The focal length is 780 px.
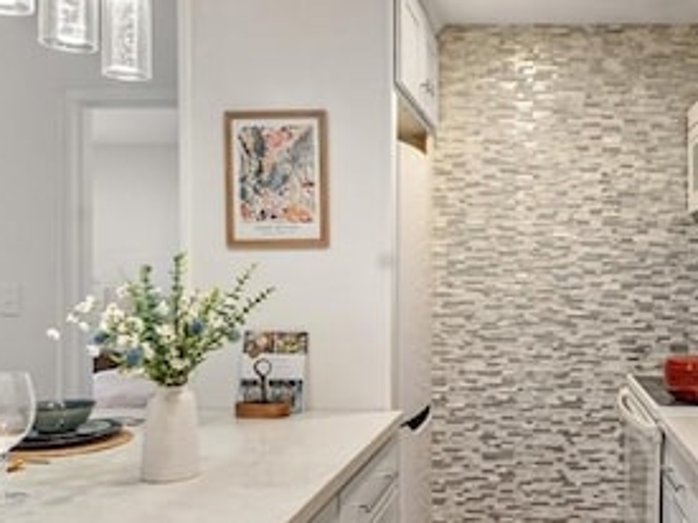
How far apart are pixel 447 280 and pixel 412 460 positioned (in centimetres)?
88

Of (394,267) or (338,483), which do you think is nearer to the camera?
(338,483)

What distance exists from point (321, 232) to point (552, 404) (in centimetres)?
126

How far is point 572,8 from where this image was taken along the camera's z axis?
2.93 meters

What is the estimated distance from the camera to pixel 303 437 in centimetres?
208

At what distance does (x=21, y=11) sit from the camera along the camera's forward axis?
1529 millimetres

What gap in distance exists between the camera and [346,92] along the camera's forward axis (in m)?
2.52

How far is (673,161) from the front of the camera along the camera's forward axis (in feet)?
9.91

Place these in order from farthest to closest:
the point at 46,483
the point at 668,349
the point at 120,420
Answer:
the point at 668,349 → the point at 120,420 → the point at 46,483

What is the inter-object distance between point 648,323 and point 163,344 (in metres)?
2.04

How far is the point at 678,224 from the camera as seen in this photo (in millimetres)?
2994

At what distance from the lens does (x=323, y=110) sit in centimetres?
254

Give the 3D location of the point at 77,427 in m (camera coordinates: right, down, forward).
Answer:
(-0.62, 0.40, 2.07)

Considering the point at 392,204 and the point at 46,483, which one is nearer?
the point at 46,483

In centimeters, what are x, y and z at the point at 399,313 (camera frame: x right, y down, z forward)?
(17, 17, 251)

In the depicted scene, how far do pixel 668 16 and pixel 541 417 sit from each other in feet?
5.58

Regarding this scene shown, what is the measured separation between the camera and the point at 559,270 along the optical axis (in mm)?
3105

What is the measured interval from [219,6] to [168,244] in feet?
15.7

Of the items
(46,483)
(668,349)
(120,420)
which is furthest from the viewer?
(668,349)

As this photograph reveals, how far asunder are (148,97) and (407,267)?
4.59ft

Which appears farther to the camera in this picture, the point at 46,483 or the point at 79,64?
the point at 79,64

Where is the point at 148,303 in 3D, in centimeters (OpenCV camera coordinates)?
(-39, 9, 175)

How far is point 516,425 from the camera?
314 cm
